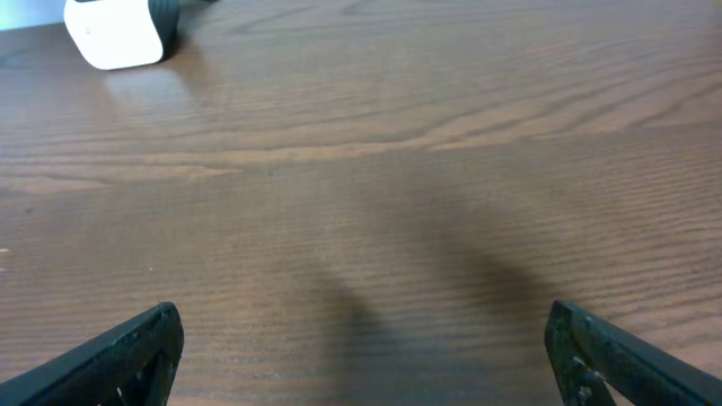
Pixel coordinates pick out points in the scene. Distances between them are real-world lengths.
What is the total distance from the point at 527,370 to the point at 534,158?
14.3 centimetres

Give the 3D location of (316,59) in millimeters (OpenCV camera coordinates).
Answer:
(-42, -146, 374)

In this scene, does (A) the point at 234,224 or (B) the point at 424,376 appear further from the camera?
(A) the point at 234,224

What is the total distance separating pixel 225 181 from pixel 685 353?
0.282 meters

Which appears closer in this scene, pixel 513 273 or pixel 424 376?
pixel 424 376

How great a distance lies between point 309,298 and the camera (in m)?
0.203

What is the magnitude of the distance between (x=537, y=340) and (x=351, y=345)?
0.297 feet

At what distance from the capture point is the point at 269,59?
38.5cm

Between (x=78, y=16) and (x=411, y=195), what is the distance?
39.8 cm

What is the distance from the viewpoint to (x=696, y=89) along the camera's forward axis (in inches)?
11.00

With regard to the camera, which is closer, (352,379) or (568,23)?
(352,379)

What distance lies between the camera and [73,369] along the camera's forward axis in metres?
0.062

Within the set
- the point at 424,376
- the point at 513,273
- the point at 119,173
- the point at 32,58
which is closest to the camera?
the point at 424,376

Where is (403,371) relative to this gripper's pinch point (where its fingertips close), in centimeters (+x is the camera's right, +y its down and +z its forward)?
(2.2, 4.6, 7.9)

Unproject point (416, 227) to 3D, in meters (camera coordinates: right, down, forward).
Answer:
(0.036, 0.016, 0.226)

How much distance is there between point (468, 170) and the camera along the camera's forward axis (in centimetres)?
25.1

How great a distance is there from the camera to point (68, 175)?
29.9cm

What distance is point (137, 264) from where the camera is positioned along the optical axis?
0.232 meters

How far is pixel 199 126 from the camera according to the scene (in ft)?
1.054

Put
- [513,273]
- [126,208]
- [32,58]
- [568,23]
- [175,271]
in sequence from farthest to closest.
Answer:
[32,58] > [568,23] > [126,208] > [175,271] > [513,273]

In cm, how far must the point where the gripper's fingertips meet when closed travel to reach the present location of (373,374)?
9.3

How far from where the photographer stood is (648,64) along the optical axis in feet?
1.005

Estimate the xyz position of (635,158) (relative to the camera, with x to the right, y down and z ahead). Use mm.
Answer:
(185, -29, 242)

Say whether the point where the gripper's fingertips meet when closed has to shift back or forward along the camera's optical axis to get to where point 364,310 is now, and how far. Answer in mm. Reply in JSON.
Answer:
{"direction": "forward", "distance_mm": 100}

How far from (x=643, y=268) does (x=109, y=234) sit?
328 millimetres

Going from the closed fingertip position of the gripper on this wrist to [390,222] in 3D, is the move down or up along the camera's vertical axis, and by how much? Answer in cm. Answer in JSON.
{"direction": "up", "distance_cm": 2.1}

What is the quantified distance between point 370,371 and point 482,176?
144 mm
